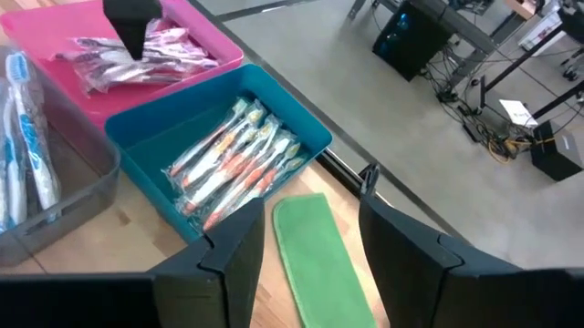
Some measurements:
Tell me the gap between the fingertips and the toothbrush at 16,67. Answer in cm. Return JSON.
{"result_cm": 37}
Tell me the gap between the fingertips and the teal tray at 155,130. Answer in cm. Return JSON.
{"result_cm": 36}
